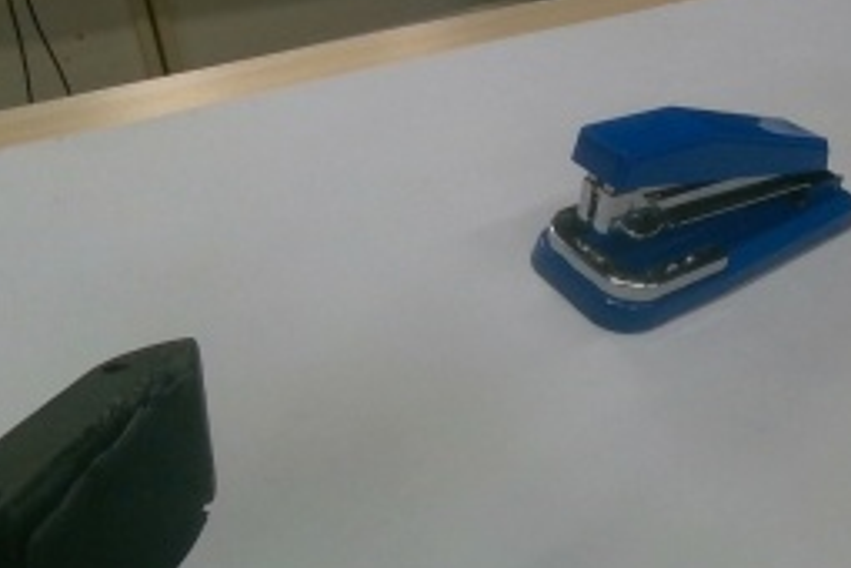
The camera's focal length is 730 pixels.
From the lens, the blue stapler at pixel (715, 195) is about 10.2 inches away.
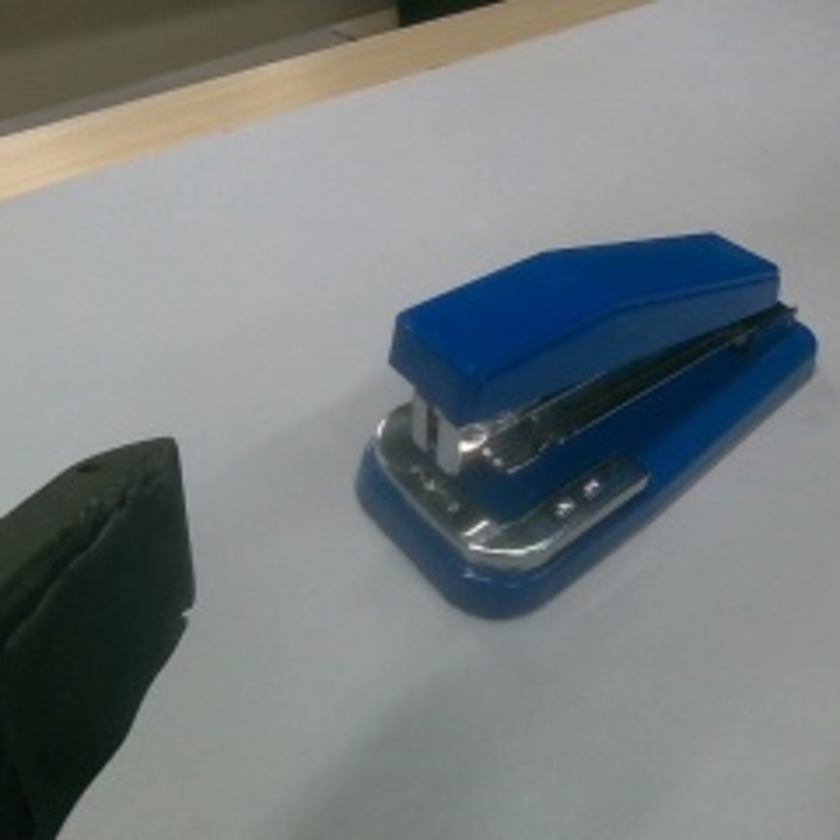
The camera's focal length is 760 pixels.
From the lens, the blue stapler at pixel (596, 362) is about 6.2 inches away.
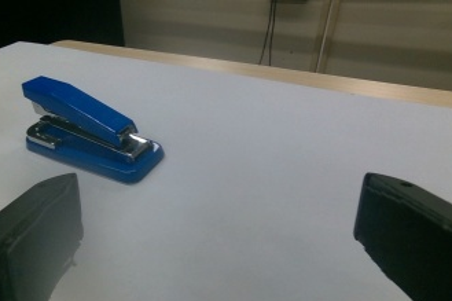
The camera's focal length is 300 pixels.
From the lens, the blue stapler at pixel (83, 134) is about 10.1 inches away.
